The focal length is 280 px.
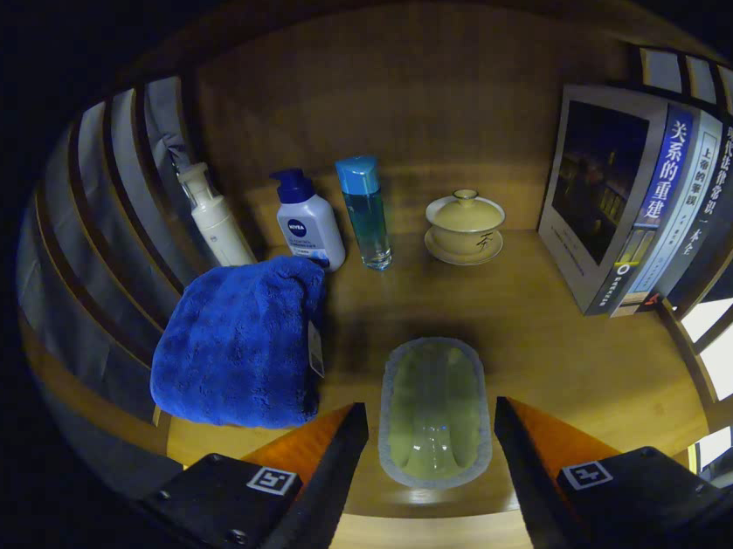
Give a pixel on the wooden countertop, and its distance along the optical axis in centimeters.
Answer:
(571,354), 17.0 centimeters

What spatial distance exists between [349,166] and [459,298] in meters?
0.17

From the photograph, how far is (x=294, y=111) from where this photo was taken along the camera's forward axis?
270mm

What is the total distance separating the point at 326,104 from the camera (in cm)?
26.0

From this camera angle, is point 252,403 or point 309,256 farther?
point 309,256

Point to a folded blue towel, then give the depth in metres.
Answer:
(239, 346), 0.187 metres

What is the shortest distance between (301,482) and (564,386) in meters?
0.19

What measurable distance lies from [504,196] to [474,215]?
85 mm

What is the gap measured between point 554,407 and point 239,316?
249 mm

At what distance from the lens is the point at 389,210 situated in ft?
1.11

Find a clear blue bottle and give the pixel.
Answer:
(364,215)

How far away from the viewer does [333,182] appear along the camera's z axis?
1.074ft

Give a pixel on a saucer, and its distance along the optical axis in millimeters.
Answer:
(464, 259), 279 millimeters

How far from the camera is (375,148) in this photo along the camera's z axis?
29.1cm

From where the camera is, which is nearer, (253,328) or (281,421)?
(281,421)

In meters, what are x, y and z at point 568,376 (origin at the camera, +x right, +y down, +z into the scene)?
(0.147, 0.089, 0.157)

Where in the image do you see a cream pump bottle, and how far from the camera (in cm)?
[216, 219], 31.3 cm

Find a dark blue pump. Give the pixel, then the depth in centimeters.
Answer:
(309, 223), 29.1 centimeters

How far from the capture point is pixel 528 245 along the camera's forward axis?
28.4 cm

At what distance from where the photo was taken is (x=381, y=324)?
0.24 metres

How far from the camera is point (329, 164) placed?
0.31 m

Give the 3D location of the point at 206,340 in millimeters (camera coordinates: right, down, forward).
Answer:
(-130, 56, 190)

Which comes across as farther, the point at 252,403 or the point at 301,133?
the point at 301,133
